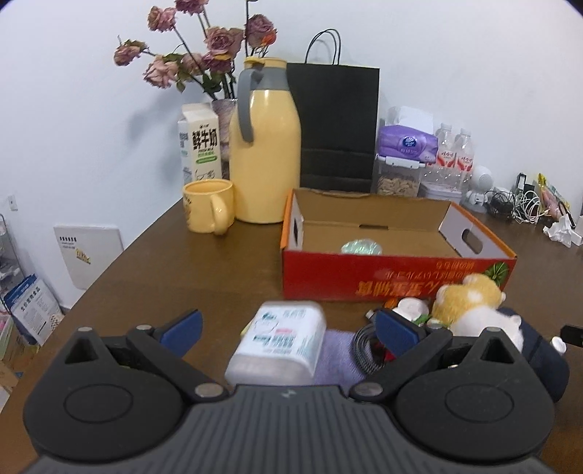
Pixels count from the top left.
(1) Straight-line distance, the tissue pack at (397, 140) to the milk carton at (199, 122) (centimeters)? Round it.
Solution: 42 cm
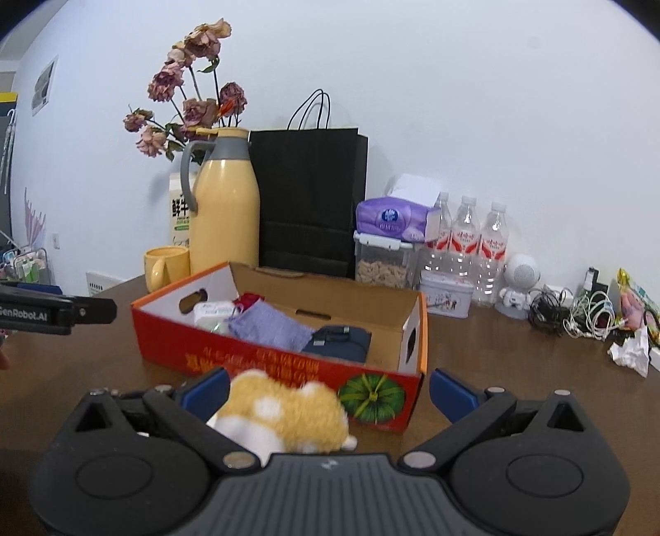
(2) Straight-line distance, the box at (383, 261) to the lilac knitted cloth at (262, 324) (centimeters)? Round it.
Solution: 28 cm
